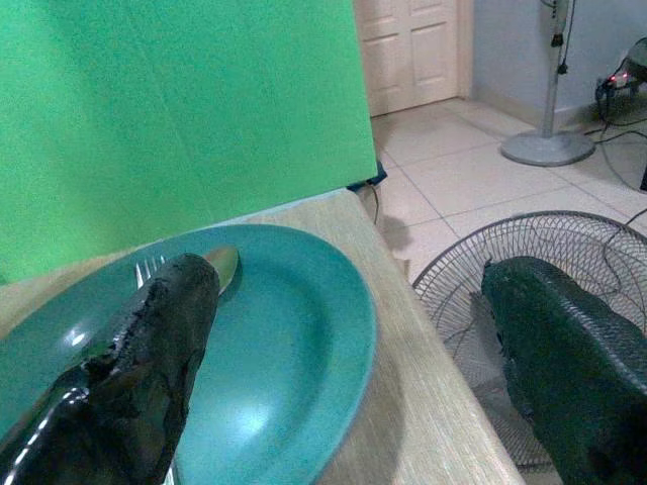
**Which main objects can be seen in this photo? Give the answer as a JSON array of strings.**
["plate", "fork", "spoon", "table", "green panel", "wire basket-like grille", "door", "stand with a round base", "cables"]

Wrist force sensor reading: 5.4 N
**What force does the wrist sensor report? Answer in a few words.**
5.4 N

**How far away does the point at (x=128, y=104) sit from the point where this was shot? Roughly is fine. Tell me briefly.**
About 33 centimetres from the camera.

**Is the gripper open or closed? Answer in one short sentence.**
The gripper is open.

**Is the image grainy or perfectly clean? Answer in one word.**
Grainy

